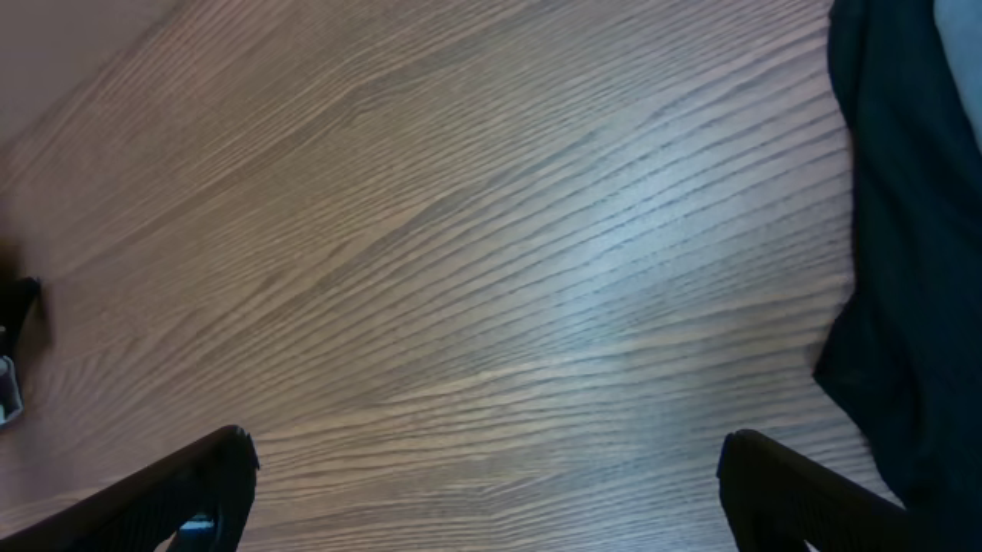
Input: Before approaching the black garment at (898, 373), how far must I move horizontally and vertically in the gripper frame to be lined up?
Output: You'd move 19.3 cm right and 6.7 cm down.
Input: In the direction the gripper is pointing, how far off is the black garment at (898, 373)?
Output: 12.1 cm.
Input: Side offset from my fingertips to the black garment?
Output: It comes to 19.3 cm right.
